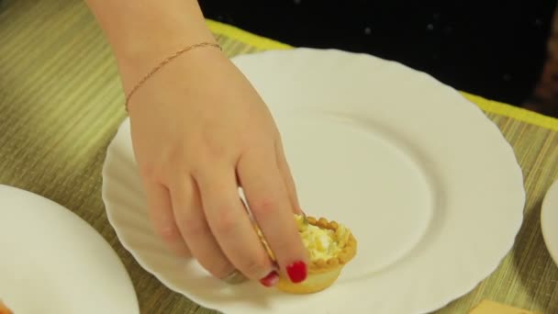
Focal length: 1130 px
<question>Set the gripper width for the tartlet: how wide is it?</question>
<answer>I'd estimate 4.8 cm.</answer>
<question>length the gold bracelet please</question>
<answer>It's 5.8 cm long.</answer>
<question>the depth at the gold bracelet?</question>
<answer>About 63.6 cm from the camera.</answer>
